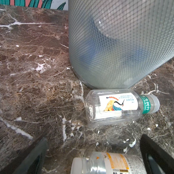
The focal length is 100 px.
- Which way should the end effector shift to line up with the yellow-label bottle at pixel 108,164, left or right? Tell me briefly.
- For the yellow-label bottle at pixel 108,164, it's right.
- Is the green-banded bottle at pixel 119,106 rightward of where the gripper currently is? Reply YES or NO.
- YES
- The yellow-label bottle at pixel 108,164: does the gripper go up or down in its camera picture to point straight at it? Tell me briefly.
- It's down.
